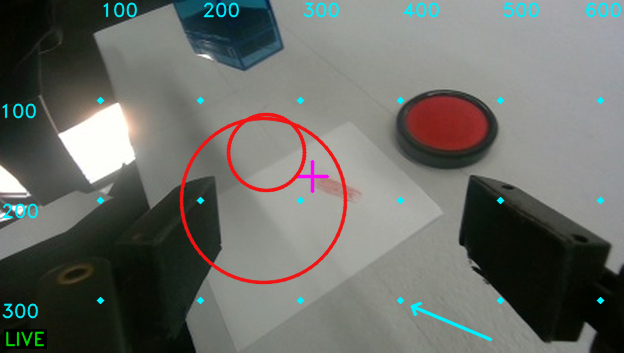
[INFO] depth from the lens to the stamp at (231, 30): 13.1 centimeters
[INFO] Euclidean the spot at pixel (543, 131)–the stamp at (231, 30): 22.2 centimeters
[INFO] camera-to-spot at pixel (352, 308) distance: 17.7 centimeters
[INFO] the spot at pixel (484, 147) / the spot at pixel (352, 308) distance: 13.5 centimeters
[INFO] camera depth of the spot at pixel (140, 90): 33.2 centimeters
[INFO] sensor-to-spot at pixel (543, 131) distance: 22.6 centimeters
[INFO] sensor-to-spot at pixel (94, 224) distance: 24.7 centimeters
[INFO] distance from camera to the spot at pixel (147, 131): 29.2 centimeters
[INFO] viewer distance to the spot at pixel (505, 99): 25.0 centimeters
